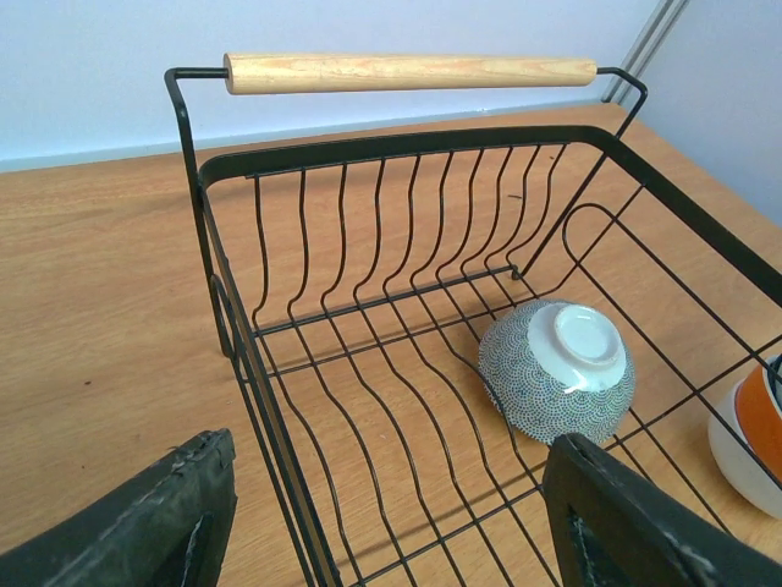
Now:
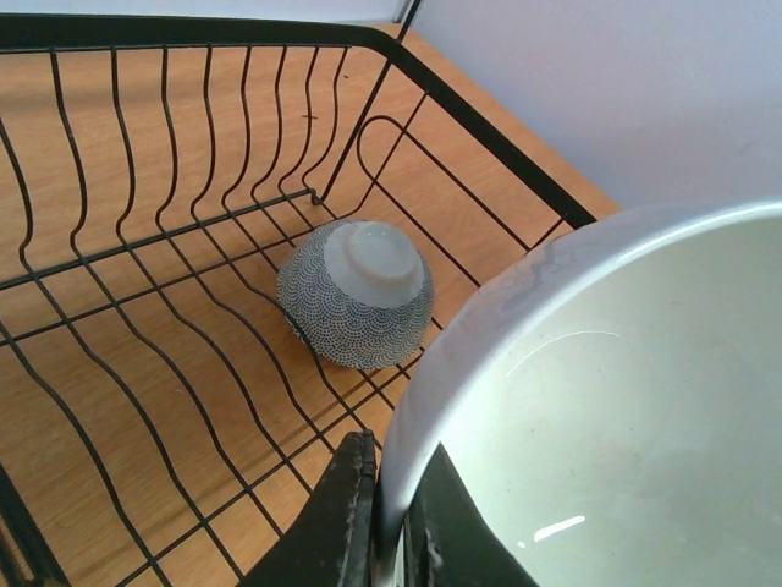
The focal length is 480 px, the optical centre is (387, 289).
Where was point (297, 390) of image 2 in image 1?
[489, 454]
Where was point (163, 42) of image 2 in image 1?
[415, 151]
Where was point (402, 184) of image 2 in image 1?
[602, 264]
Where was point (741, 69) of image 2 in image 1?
out of view
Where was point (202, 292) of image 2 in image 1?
[413, 351]
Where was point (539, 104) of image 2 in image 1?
[770, 184]
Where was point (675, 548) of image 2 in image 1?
out of view
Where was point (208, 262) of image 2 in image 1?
[420, 325]
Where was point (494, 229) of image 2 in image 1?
[705, 319]
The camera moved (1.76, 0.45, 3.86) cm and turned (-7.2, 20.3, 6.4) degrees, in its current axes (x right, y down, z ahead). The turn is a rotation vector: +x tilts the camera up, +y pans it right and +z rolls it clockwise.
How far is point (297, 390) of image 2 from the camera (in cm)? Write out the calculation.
In image 1: (489, 454)
Lens distortion: small
Without the rotation = (489, 454) rotated by (7.2, -20.3, -6.4) degrees = (330, 384)
Shift in x = 330 - 297 = 33 px
Pixels from centre = 330 - 387 = -57 px
Depth = (focal length × move right - pixels from centre × move ahead) / shift = (480 × 1.76 - (-57) × 3.86) / 33 = (844.8 - (-220.02)) / 33 = 1064.82 / 33 = 32.3 cm
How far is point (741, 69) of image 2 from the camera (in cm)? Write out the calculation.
In image 1: out of view, so can't triangulate
Depth by eye ≈ 61.0 cm
